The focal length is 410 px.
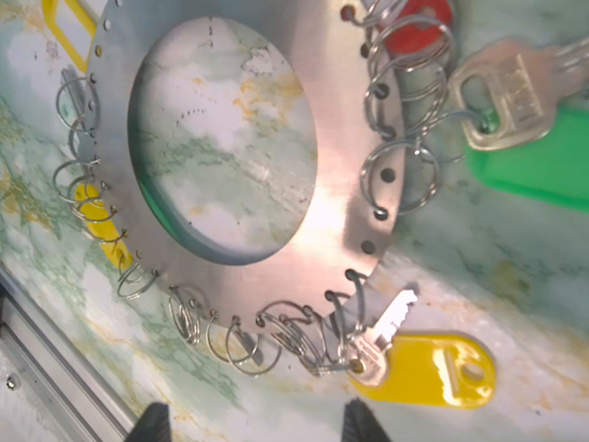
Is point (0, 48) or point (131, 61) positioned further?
point (0, 48)

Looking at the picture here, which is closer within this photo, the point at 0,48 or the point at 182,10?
the point at 182,10

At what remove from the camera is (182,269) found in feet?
0.568

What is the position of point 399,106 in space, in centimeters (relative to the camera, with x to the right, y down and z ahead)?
(3.0, -3.2, 12.1)

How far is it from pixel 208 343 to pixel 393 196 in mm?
111

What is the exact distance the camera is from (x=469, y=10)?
10.7 centimetres

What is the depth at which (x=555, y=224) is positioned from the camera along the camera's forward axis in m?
0.114

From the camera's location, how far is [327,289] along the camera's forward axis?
14.4 cm

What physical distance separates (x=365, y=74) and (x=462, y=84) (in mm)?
26

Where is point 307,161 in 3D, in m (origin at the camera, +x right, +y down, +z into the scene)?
(0.004, -0.019, 0.141)

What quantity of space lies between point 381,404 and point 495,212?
0.253 ft

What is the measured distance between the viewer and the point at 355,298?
0.144 meters

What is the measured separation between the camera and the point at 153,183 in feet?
0.588

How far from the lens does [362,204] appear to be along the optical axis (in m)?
0.131

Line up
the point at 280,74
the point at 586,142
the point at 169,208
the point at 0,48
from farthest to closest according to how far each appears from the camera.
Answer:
the point at 0,48, the point at 169,208, the point at 280,74, the point at 586,142

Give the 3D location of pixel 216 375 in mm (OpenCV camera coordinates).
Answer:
(-37, 67, 193)

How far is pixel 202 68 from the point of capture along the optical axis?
15.0 cm

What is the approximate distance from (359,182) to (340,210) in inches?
0.42

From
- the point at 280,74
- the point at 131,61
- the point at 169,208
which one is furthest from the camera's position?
the point at 169,208

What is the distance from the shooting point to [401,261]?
13.6 cm

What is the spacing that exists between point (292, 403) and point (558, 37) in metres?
0.148
